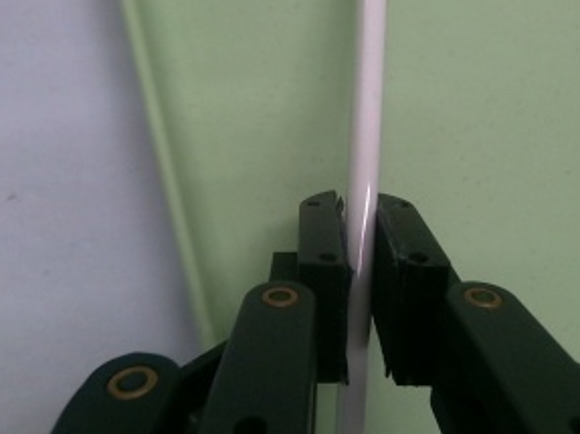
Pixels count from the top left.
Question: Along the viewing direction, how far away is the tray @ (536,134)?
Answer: Its depth is about 5.1 in.

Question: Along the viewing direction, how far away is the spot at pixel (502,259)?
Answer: Its depth is about 4.8 in.

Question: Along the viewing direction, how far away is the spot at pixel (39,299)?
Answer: Its depth is about 3.9 in.

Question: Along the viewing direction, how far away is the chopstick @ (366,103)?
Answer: Its depth is about 3.7 in.

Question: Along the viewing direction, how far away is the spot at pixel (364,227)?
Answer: Its depth is about 3.6 in.

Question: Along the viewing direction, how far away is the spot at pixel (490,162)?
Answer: Its depth is about 4.9 in.

